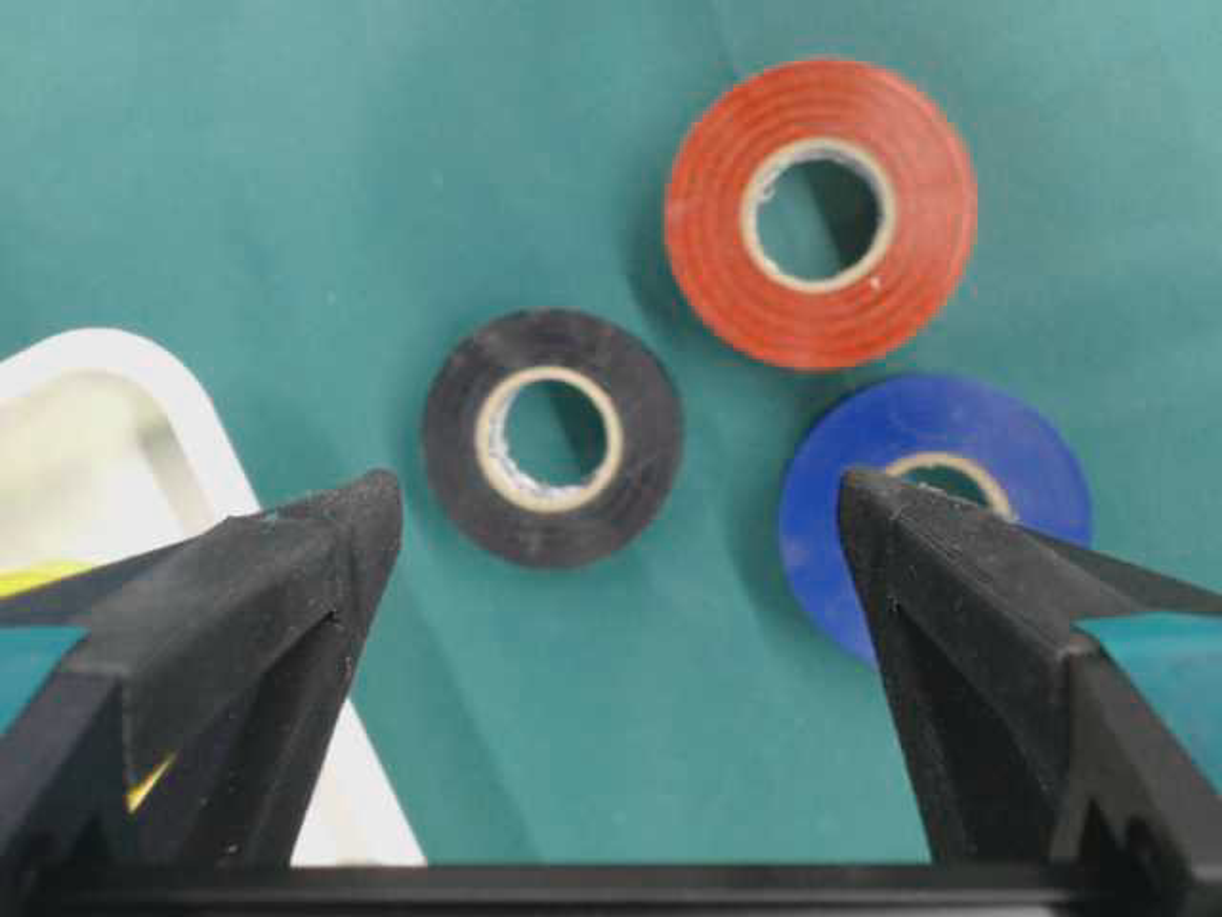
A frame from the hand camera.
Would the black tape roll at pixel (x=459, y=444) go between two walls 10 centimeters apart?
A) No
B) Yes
B)
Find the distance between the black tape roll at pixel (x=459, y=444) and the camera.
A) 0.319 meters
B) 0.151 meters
A)
